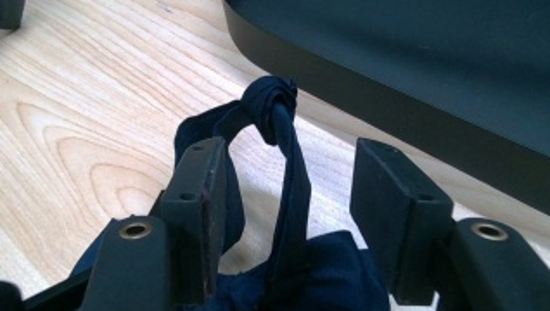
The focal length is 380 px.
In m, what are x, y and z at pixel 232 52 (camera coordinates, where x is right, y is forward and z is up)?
(-0.024, 0.214, 0.059)

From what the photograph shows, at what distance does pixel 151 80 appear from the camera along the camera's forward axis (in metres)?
0.208

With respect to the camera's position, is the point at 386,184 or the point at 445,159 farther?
the point at 445,159

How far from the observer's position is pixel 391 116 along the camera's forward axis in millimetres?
161

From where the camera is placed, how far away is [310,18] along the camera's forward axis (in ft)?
0.729

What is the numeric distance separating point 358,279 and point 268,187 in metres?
0.055

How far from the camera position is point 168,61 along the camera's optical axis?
216mm

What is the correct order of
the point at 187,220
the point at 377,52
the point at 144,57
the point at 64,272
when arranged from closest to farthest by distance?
the point at 187,220 < the point at 64,272 < the point at 377,52 < the point at 144,57

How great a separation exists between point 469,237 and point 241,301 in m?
0.076

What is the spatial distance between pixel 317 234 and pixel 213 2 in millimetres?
173

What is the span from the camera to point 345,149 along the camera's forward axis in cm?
17.0

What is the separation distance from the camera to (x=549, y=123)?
166mm

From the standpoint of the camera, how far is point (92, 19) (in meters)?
0.249

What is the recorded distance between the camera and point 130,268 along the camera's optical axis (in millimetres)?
60

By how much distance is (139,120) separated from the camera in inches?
7.56

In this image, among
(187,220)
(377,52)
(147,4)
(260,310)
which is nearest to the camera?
(187,220)

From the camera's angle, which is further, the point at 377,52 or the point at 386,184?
the point at 377,52

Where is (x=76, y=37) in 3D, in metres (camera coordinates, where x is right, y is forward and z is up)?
(-0.130, 0.240, 0.078)

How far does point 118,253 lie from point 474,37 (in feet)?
0.671

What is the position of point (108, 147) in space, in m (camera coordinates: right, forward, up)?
(-0.083, 0.184, 0.004)

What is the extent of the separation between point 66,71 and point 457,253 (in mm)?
230

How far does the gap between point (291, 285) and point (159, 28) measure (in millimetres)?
185

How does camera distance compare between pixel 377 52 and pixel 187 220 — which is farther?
pixel 377 52
